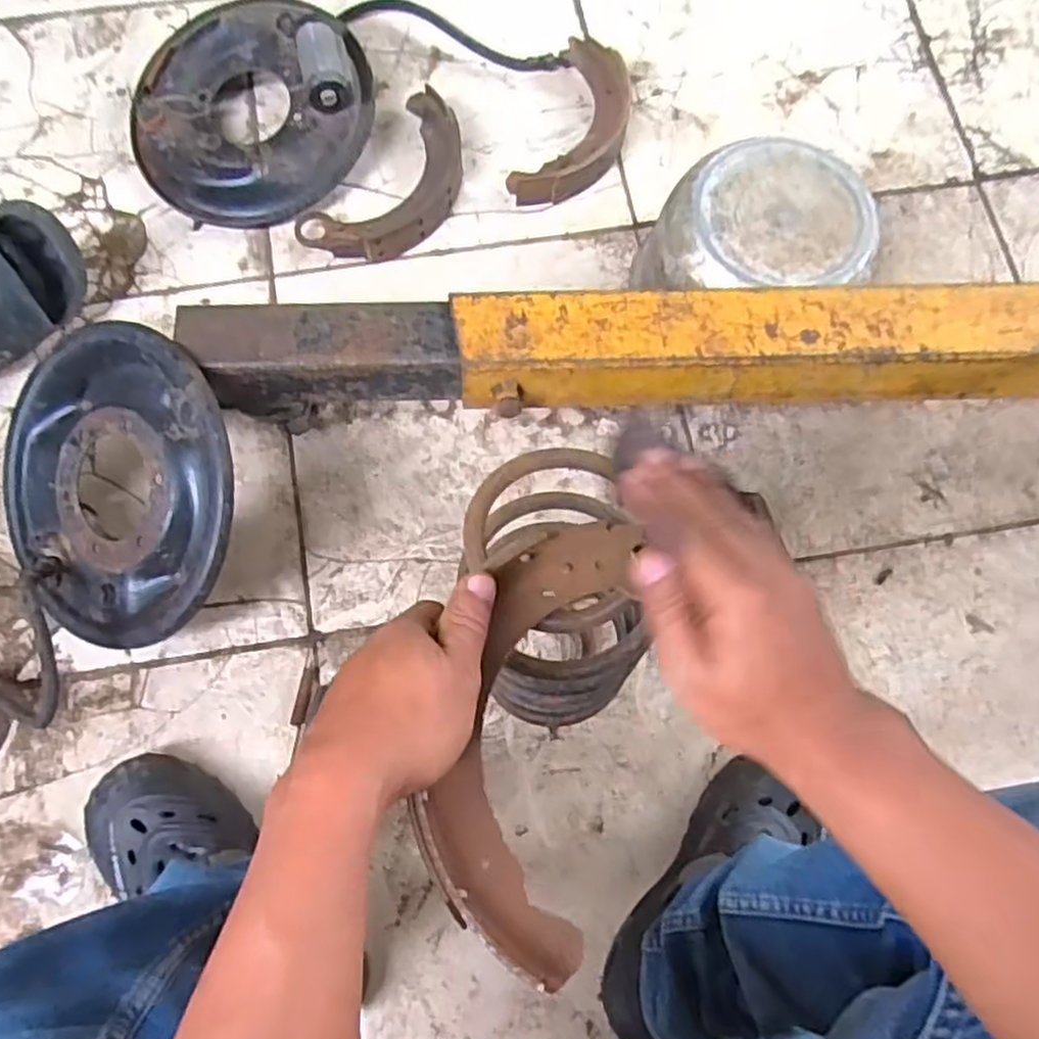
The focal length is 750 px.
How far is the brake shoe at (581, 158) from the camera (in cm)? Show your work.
Edge pixels: (596, 40), (520, 206)
True size across the view: about 20.6 cm
Size in pixels = sqrt((596 - 520)^2 + (206 - 40)^2) = 183 px
Distance = focal length * true size / size in pixels = 750 * 20.6 / 183 = 84.4 cm
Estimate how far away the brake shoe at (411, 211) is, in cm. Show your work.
Edge pixels: (442, 98), (305, 246)
True size across the view: about 22.2 cm
Size in pixels = sqrt((442 - 305)^2 + (246 - 98)^2) = 202 px
Distance = focal length * true size / size in pixels = 750 * 22.2 / 202 = 82.4 cm
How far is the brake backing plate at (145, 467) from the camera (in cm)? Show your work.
Edge pixels: (118, 320), (118, 648)
True size across the view: about 28.3 cm
Size in pixels = 648 - 320 = 328 px
Distance = focal length * true size / size in pixels = 750 * 28.3 / 328 = 64.7 cm
